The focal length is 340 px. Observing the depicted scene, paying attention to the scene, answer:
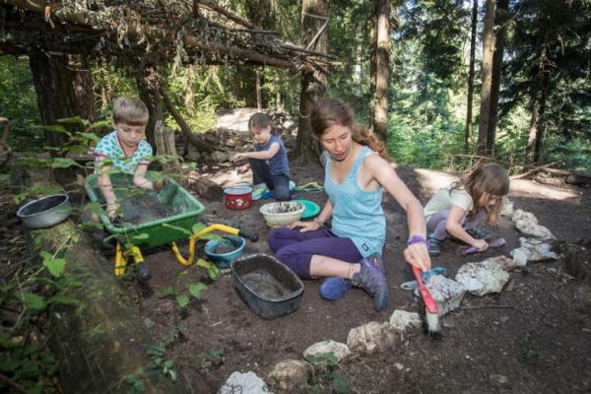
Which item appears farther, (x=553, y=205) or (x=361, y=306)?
(x=553, y=205)

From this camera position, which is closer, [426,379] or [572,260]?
[426,379]

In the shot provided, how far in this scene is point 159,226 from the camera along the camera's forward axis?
8.59 feet

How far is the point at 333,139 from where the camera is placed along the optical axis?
238 cm

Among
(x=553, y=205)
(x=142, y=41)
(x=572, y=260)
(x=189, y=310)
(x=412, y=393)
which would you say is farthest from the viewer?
(x=553, y=205)

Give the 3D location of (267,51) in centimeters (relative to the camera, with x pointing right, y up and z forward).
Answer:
(-46, 239, 562)

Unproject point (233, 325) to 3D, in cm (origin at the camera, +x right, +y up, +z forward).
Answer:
(-43, -89, 237)

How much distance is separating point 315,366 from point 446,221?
1.94 metres

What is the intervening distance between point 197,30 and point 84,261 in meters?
3.45

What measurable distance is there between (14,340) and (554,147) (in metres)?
13.7

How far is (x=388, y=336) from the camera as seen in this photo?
2.12 metres

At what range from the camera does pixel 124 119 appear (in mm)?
2934

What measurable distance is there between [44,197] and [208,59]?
3563mm

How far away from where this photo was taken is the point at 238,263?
8.98 feet

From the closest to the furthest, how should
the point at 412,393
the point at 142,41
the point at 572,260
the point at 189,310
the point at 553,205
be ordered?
the point at 412,393 < the point at 189,310 < the point at 572,260 < the point at 142,41 < the point at 553,205

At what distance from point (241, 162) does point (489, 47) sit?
6409 mm

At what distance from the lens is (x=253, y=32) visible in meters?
4.79

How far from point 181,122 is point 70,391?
22.0 ft

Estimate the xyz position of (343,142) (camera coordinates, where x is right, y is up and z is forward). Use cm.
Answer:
(33, 38, 239)

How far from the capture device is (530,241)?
137 inches

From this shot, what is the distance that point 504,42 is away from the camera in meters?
10.1

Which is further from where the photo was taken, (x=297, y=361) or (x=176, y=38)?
(x=176, y=38)

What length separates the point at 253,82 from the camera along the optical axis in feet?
43.3
